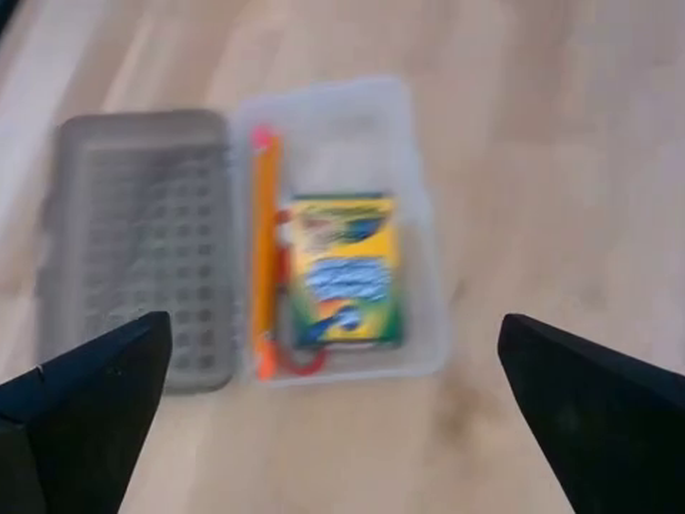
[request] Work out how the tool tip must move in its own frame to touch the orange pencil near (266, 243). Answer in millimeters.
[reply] Left 29 mm, then down 46 mm, then forward 222 mm.
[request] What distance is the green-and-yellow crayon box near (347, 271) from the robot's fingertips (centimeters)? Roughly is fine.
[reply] 19 cm.
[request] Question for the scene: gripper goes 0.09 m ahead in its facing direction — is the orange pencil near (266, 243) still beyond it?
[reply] Yep.
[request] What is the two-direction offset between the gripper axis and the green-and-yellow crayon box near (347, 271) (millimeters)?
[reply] Right 26 mm, then down 53 mm.
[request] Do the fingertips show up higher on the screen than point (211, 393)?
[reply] Yep.
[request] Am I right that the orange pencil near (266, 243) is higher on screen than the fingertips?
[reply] Yep.
